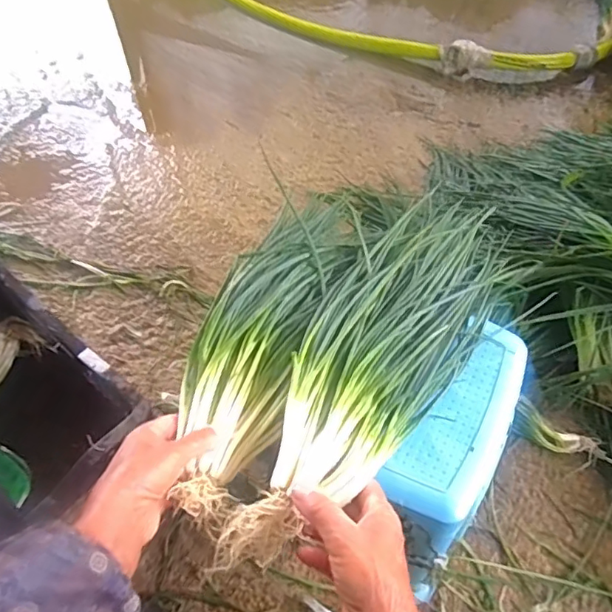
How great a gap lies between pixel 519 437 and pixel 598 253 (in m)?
0.264

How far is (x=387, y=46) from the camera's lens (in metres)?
1.235

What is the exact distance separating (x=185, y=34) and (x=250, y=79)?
0.252 meters

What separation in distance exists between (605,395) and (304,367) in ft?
1.659

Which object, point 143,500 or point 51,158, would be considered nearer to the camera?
point 143,500

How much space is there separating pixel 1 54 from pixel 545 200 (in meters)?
1.181

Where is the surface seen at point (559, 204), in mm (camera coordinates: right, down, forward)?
(355, -143, 757)

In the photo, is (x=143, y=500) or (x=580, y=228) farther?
(x=580, y=228)

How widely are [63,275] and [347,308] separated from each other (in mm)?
588

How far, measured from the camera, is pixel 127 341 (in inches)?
32.59

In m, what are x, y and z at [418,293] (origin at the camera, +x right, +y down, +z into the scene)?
(0.111, -0.012, 0.530)

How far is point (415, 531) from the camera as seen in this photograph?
18.94 inches

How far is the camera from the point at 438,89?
3.889 feet

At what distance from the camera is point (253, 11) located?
1.333m

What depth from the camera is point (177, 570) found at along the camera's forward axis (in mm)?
652

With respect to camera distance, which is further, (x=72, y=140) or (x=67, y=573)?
(x=72, y=140)

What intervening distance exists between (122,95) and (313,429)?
3.160ft

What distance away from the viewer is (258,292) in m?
0.525

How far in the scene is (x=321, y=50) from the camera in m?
1.229

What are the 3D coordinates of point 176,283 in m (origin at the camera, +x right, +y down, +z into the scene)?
(-0.211, -0.037, 0.878)

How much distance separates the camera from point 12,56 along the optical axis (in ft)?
3.931

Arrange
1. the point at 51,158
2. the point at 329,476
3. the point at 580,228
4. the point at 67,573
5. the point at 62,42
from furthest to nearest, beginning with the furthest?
the point at 62,42
the point at 51,158
the point at 580,228
the point at 329,476
the point at 67,573

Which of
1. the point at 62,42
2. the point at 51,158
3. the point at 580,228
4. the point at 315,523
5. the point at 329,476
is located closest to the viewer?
the point at 315,523
